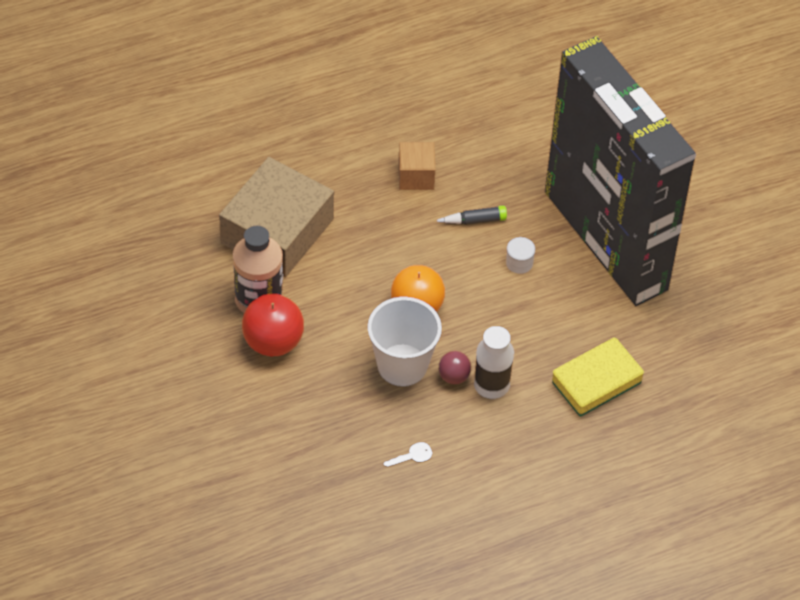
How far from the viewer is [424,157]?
10.380 feet

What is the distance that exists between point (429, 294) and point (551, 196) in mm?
245

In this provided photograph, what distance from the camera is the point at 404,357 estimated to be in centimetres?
294.7

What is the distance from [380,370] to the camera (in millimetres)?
3015

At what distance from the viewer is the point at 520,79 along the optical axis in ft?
10.824

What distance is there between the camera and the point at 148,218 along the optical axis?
3152 millimetres

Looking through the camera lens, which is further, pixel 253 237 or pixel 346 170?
pixel 346 170

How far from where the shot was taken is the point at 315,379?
118.95 inches

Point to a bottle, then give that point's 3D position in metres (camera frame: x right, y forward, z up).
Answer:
(256, 267), at (-0.169, 2.996, 0.038)

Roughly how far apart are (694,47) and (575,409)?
0.600 metres

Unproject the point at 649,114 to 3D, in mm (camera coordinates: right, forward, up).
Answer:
(287, 2919, 213)

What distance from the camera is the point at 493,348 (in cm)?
293.9

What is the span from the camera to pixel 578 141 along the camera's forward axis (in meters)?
3.036

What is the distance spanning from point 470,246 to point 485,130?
0.611ft

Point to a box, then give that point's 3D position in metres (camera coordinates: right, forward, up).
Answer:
(618,170), at (0.256, 2.972, 0.152)

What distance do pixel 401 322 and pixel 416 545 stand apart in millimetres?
284

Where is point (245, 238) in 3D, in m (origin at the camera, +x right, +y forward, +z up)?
(-0.182, 2.981, 0.072)

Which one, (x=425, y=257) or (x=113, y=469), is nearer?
(x=113, y=469)
